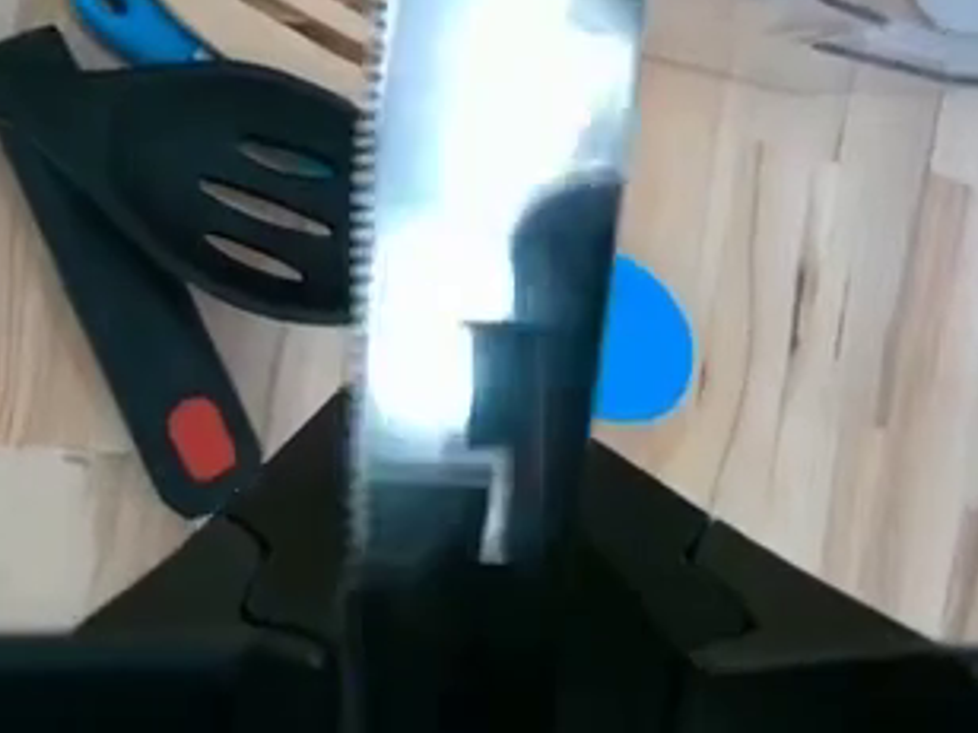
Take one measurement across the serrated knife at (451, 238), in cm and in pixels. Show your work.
Physical size ≈ 1.7 cm
Opposite edges: (361, 229), (611, 255)
Apparent size = sqrt((611 - 361)^2 + (255 - 229)^2) = 251 px
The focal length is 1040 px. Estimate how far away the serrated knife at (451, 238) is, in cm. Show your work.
Depth = focal length * physical size / apparent size = 1040 * 1.7 / 251 = 7.0 cm
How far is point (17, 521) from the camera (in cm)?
24.5
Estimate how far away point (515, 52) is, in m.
0.07
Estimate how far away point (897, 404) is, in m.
0.36
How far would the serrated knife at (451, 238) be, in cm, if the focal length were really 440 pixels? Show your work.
Depth = focal length * physical size / apparent size = 440 * 1.7 / 251 = 3.0 cm
